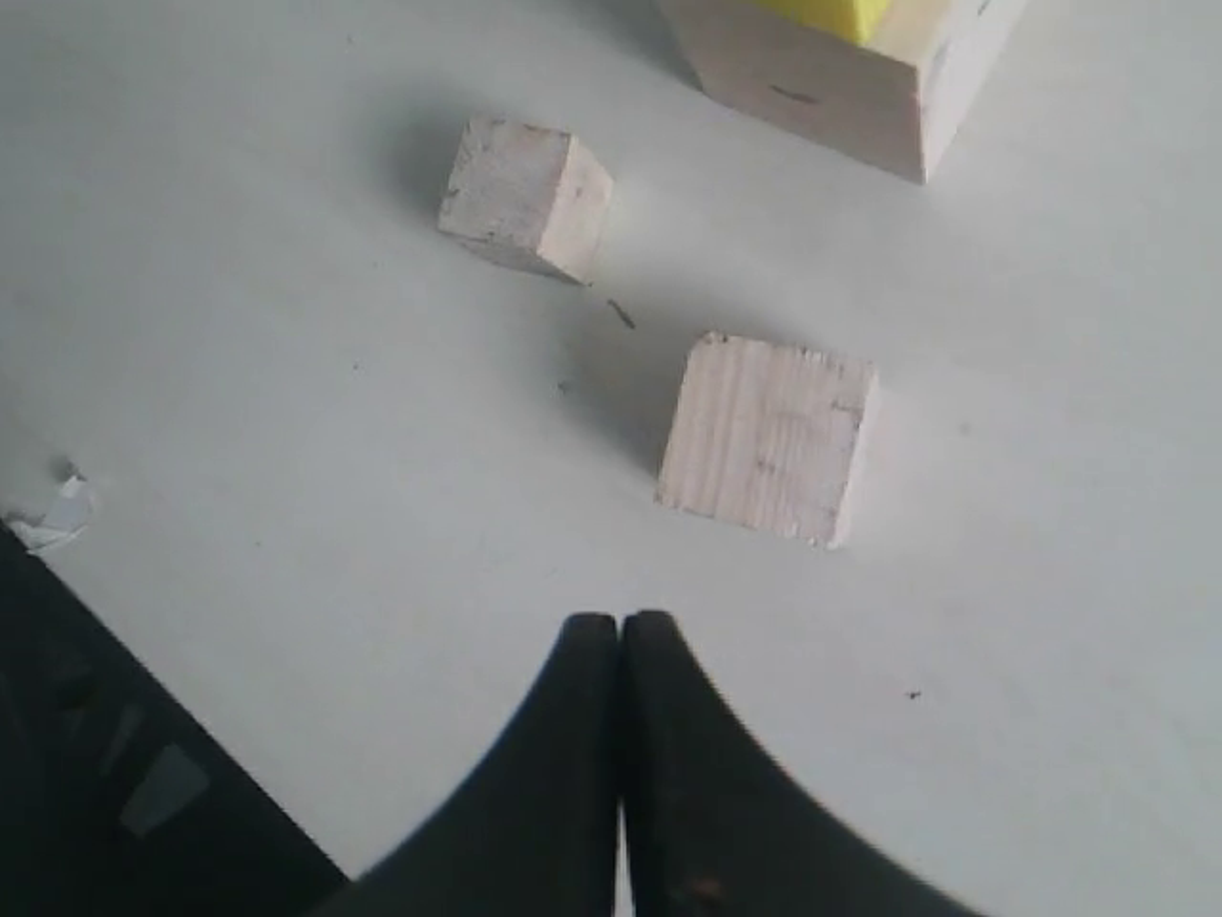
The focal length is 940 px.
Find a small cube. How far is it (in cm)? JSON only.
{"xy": [527, 199], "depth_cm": 29.9}
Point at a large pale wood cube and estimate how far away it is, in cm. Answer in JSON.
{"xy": [888, 100], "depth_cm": 24.7}
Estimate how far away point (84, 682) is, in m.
0.455
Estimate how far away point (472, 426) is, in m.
0.342
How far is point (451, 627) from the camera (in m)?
0.335
